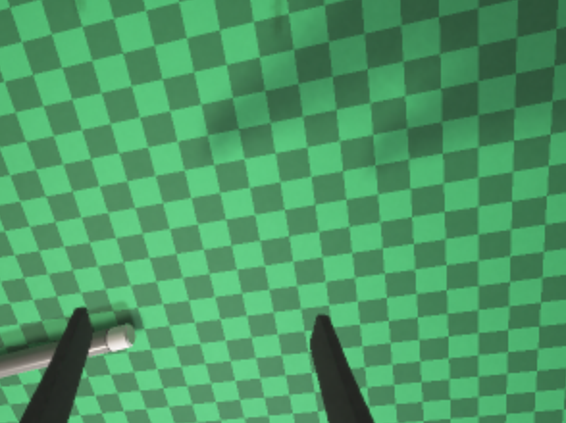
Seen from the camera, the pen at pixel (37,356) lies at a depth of 151 mm.
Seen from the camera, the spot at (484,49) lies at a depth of 135 mm.
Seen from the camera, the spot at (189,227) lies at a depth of 145 mm.
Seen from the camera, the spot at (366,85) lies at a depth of 133 mm.
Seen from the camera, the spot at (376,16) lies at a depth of 123 mm.
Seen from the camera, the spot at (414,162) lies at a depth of 149 mm.
